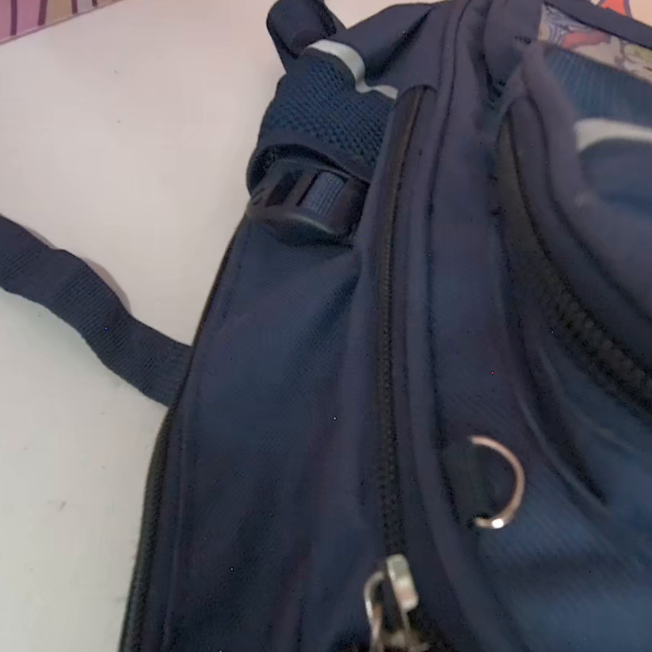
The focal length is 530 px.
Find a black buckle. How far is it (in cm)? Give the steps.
Position in the image: (306, 200)
Edges: (293, 243), (319, 162)
Apparent size = √((319 − 293)² + (243 − 162)²) = 85 px
True size ≈ 3.2 cm
Distance = focal length × true size / apparent size = 530 × 3.2 / 85 = 20.0 cm
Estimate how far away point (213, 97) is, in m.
0.278
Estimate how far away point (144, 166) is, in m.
0.245
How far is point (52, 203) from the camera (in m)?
0.222
